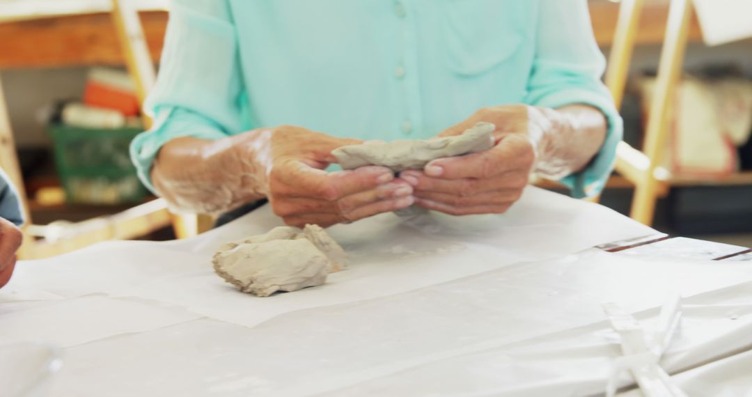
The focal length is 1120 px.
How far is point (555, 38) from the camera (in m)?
1.352
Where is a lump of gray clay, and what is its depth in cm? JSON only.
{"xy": [416, 150], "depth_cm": 107.0}
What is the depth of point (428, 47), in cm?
131.8
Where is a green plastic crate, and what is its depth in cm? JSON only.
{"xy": [96, 164], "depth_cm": 230.3}
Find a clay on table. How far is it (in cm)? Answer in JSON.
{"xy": [280, 259], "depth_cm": 98.0}
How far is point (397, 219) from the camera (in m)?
1.191
